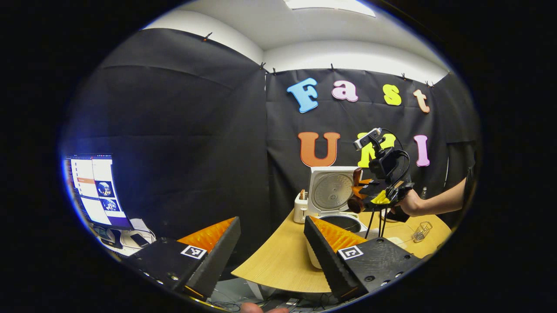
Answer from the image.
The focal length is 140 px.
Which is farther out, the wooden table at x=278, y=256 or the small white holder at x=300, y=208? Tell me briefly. Farther: the small white holder
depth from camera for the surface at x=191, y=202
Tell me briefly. Somewhere near 23 in.
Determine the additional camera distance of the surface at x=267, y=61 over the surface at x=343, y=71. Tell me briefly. About 22 in further away.
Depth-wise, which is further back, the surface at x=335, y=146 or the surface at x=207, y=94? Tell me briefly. Looks like the surface at x=335, y=146.
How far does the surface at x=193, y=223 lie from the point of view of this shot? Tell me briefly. 22 in from the camera.
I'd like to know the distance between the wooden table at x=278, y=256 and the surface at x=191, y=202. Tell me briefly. Looks like 20 in.
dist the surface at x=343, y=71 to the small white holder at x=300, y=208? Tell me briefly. 49 in or so.
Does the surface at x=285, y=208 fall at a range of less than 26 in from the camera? no
